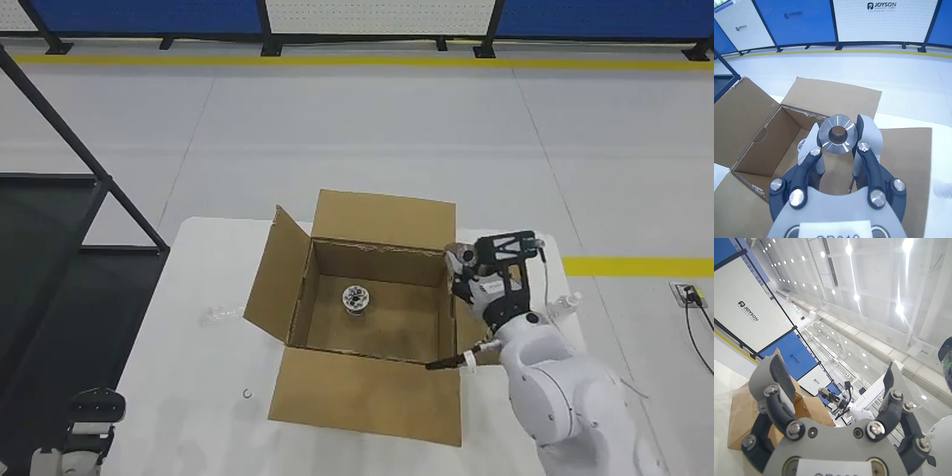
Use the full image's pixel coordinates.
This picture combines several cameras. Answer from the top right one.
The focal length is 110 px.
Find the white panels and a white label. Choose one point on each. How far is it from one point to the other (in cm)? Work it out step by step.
White panels: at (884, 20), depth ≈ 159.9 cm
White label: at (835, 229), depth ≈ 5.1 cm
Offset in the image plane ≈ 173.6 cm
Depth offset = 159.9 - 5.1 = 154.8 cm
Total distance = √(offset in the image plane² + depth offset²) = √(173.6² + 154.8²) = 232.6 cm
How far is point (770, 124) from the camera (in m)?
0.349
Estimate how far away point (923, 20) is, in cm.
145.5
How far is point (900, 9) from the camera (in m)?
1.432
